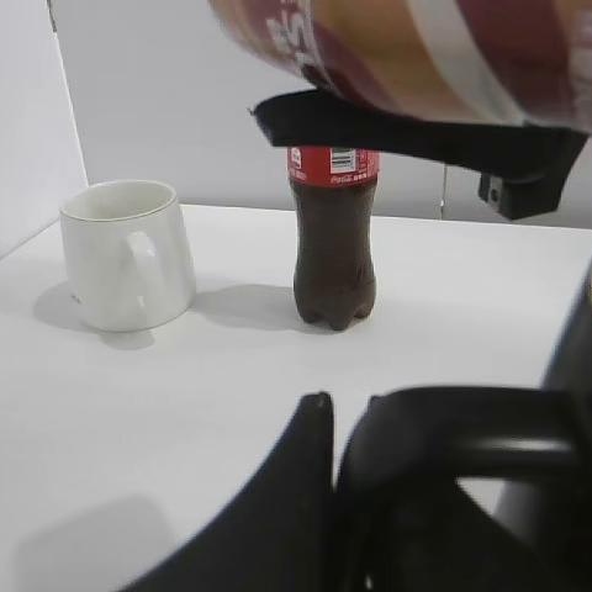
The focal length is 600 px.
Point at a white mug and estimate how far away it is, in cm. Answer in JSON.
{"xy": [130, 268], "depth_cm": 41.5}
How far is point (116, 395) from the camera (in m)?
0.379
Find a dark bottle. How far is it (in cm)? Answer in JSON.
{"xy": [332, 179], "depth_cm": 38.8}
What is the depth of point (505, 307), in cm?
46.8
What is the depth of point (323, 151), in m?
0.381
